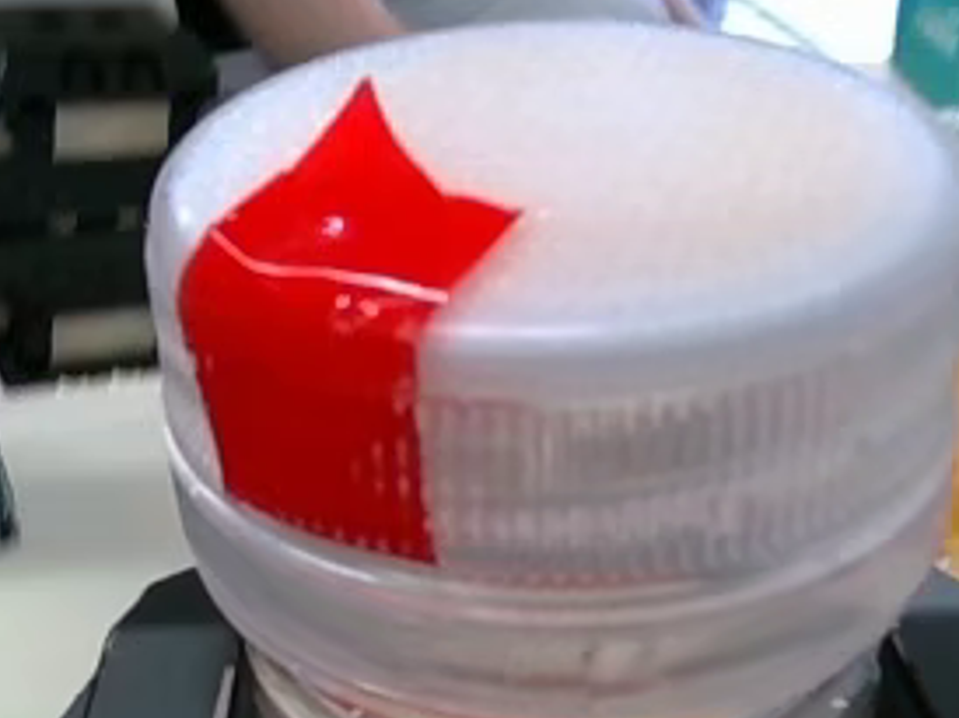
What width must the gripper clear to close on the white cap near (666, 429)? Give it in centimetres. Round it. Around 4 cm
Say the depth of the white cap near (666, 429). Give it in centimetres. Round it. Around 5 cm
